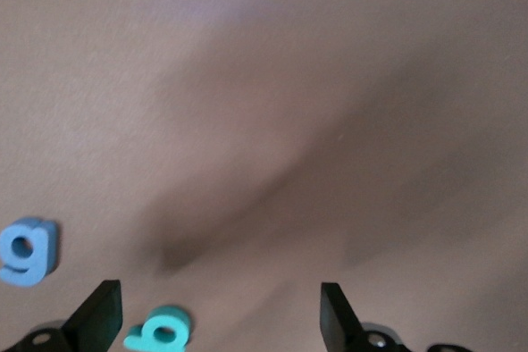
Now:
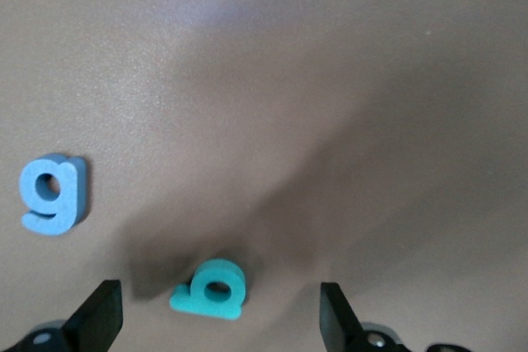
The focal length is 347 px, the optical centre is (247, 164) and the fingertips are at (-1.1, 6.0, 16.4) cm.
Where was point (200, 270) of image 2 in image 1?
[151, 316]
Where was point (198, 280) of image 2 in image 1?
[149, 324]
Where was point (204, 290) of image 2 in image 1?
[154, 333]
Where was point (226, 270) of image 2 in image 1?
[173, 317]
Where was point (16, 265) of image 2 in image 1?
out of view
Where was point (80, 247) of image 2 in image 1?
[49, 294]
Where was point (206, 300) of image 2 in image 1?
[155, 341]
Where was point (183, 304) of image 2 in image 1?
[135, 344]
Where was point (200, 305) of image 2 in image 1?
[149, 345]
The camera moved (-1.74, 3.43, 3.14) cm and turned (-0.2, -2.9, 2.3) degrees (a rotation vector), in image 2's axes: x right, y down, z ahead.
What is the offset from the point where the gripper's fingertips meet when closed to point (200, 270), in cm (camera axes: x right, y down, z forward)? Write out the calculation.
Match in image 1: (151, 316)
Lens distortion: small
With the camera's turn undone = (151, 316) rotated by (0.2, 2.9, -2.3) degrees = (176, 316)
Disparity in y = 316 - 270 = 46 px
Pixels from centre = 316 - 164 = 152 px
Depth = (focal length · move down - pixels from centre · move ahead) / disparity = (347 · 3.43 - 152 · 3.14) / 46 = (1190.21 - 477.28) / 46 = 712.93 / 46 = 15.5 cm
Right of the camera = (x - centre x) · depth / focal length = (200 - 247) · 15.5 / 347 = -2.1 cm
Down from the camera = (y - centre y) · depth / focal length = (270 - 164) · 15.5 / 347 = 4.7 cm
From the fingertips = (right, down, depth) - fingertips = (-2.1, 4.7, 15.5) - (-1.1, 6.0, 16.4) = (-1.0, -1.3, -0.9) cm
Would closing now pinch that exact spot? maybe
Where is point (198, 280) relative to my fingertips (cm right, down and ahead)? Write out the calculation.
Match in image 1: (149, 324)
Lens distortion: small
With the camera's turn undone = (149, 324) rotated by (0.2, 2.9, -2.3) degrees = (174, 324)
Disparity in y = 324 - 280 = 44 px
Pixels from centre = 324 - 164 = 160 px
Depth = (focal length · move down - pixels from centre · move ahead) / disparity = (347 · 3.43 - 160 · 3.14) / 44 = (1190.21 - 502.4) / 44 = 687.81 / 44 = 15.6 cm
Right of the camera = (x - centre x) · depth / focal length = (198 - 247) · 15.6 / 347 = -2.2 cm
Down from the camera = (y - centre y) · depth / focal length = (280 - 164) · 15.6 / 347 = 5.2 cm
From the fingertips = (right, down, depth) - fingertips = (-2.2, 5.2, 15.6) - (-1.1, 6.0, 16.4) = (-1.1, -0.8, -0.8) cm
Would closing now pinch that exact spot? yes
